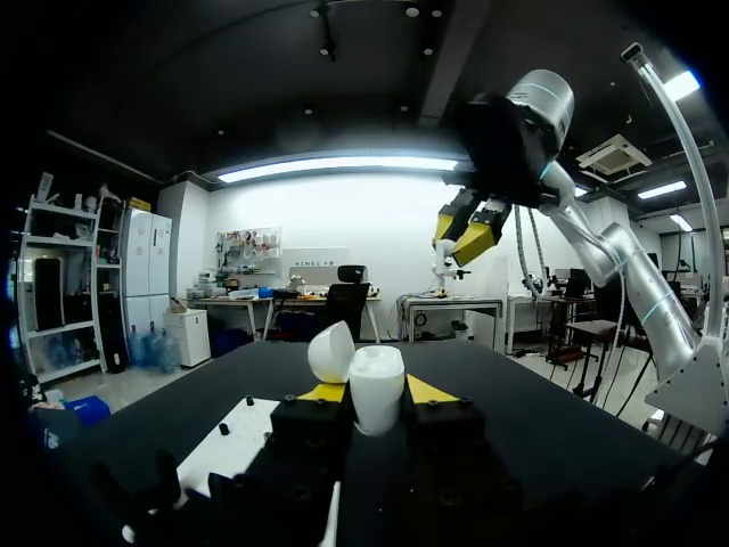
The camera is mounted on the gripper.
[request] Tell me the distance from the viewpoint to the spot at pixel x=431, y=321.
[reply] 10.0 ft
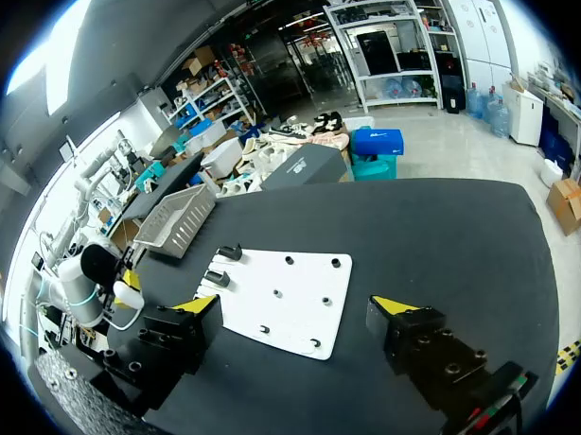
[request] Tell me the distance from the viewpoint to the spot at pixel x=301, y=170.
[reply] 2.6 ft
